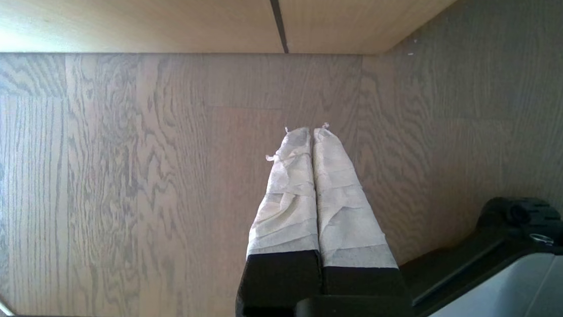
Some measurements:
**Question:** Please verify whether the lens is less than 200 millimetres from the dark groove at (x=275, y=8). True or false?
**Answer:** False.

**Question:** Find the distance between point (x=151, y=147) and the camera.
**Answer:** 58.8 centimetres.

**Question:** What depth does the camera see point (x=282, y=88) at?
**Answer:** 56.4 centimetres.

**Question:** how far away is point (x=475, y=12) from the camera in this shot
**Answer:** 53.3 centimetres.

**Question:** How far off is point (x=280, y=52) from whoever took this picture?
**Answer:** 53.0 centimetres.

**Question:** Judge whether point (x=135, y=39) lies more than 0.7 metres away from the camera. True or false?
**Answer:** False.

